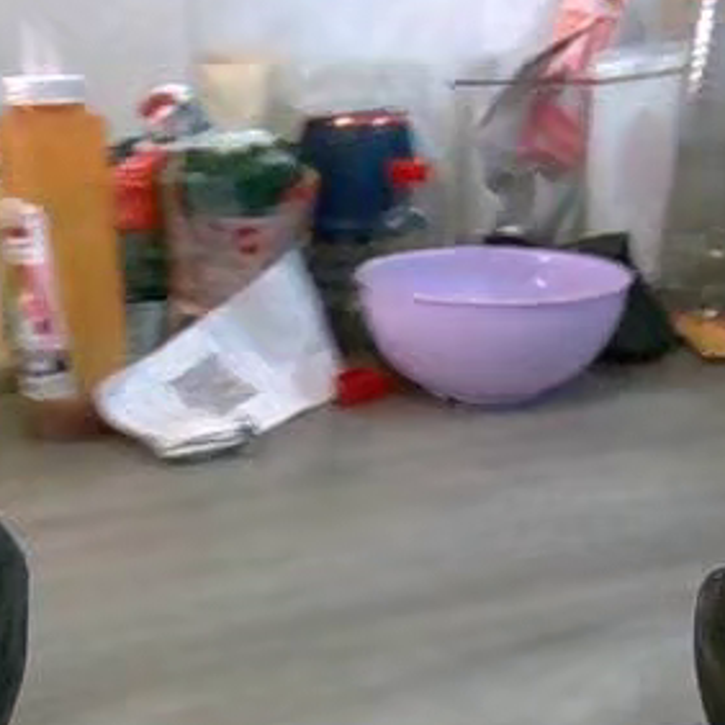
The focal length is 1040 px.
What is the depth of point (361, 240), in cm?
59.7
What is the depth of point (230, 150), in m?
0.523
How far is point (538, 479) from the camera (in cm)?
44.1
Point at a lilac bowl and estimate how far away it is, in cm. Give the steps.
Pixel: (492, 325)
Edges: (371, 326), (615, 326)
Size in pixels = 615 − 371 = 244 px
Real size ≈ 11.9 cm
Distance = focal length × real size / size in pixels = 1040 × 11.9 / 244 = 50.7 cm
